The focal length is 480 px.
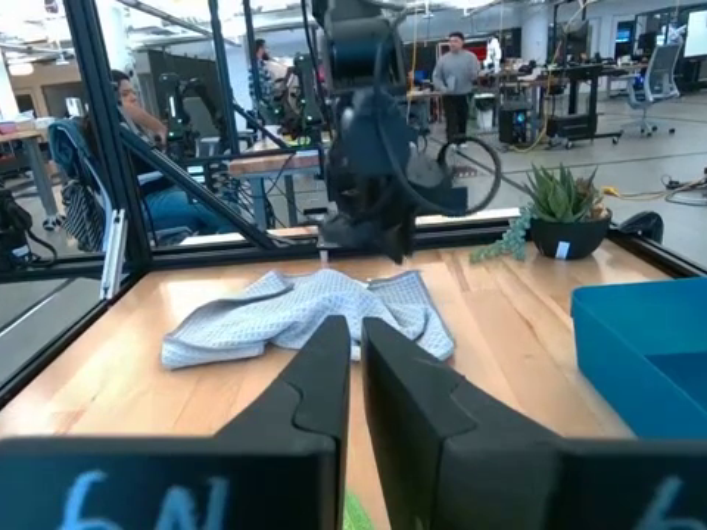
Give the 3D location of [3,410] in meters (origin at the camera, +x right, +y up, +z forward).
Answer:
(-0.332, -0.138, 0.421)

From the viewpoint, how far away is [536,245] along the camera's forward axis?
27.02 inches

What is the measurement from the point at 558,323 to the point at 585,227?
0.179 metres

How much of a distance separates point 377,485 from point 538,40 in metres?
5.094

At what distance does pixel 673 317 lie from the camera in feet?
1.427

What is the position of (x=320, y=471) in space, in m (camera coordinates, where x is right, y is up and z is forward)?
(-0.002, -0.015, 0.034)

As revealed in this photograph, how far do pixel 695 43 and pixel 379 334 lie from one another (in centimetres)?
579.7

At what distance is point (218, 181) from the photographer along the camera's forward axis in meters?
2.014

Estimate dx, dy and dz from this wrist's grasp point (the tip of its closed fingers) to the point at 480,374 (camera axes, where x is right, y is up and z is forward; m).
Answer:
(0.112, -0.079, 0.327)

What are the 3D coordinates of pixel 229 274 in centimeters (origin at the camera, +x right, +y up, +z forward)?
(-19.4, -1.5, 72.6)

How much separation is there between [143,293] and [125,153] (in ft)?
0.748

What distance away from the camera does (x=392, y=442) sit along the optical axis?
82 mm

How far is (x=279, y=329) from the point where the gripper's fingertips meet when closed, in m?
0.402

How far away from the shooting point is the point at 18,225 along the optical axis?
75.6 cm

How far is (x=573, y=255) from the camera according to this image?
660mm

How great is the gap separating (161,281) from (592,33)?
200.09 inches

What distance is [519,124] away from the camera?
15.523 ft

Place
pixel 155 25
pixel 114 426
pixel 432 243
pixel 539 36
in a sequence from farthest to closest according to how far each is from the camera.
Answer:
1. pixel 539 36
2. pixel 155 25
3. pixel 432 243
4. pixel 114 426

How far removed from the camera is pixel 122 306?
64.2 cm

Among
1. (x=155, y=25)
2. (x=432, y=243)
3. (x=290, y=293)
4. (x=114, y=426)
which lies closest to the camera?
(x=114, y=426)

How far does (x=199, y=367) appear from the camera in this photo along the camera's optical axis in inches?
18.78

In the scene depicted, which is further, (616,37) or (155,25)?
(616,37)

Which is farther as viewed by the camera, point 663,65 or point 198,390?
point 663,65

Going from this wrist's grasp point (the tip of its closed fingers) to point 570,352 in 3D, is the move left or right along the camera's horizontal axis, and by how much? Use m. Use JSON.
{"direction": "right", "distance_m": 0.200}

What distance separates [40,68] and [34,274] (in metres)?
3.866

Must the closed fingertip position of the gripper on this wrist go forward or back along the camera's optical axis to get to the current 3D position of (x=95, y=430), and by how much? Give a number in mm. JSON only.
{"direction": "forward", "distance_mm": 277}

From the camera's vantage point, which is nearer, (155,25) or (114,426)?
(114,426)
